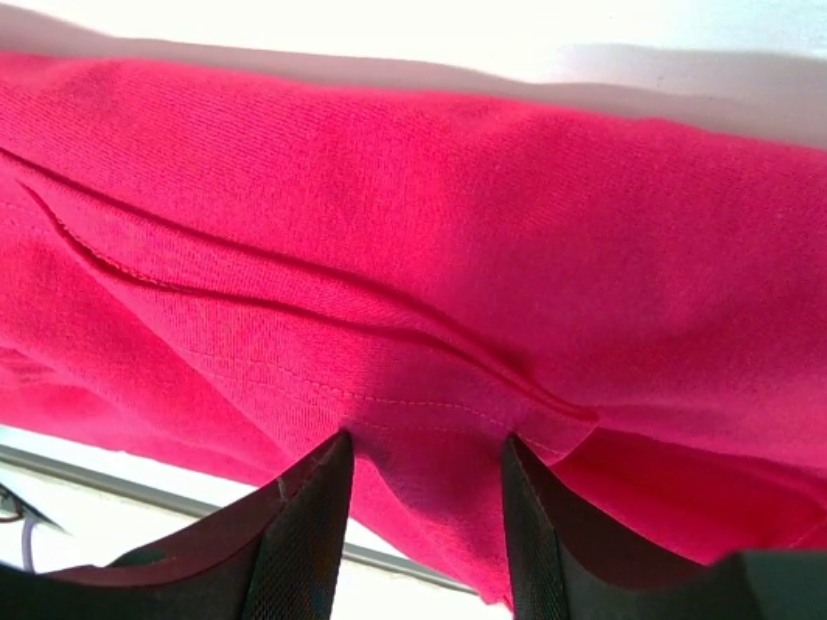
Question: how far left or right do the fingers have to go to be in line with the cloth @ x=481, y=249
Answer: 1.2cm to the right

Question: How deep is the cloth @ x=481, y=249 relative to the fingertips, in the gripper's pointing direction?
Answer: 0.6cm

